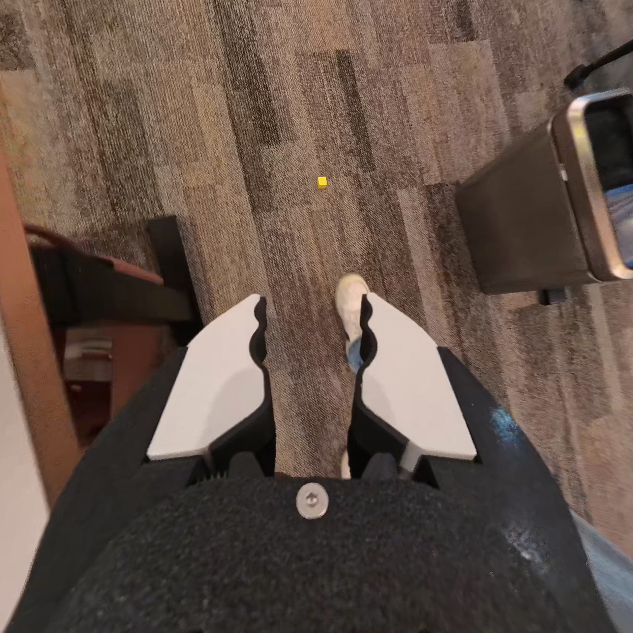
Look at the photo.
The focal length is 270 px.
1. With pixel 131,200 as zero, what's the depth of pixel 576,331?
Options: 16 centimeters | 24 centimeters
24 centimeters
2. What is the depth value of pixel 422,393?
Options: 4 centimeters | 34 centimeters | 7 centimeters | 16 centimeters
7 centimeters
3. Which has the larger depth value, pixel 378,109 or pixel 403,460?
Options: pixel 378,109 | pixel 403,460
pixel 378,109
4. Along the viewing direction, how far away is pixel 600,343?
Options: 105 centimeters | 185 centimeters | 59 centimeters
105 centimeters
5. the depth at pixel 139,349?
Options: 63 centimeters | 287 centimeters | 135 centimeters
63 centimeters
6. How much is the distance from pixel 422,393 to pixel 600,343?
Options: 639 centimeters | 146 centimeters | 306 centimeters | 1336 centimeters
146 centimeters
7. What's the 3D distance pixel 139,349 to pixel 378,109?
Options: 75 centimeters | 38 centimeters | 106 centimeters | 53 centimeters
106 centimeters
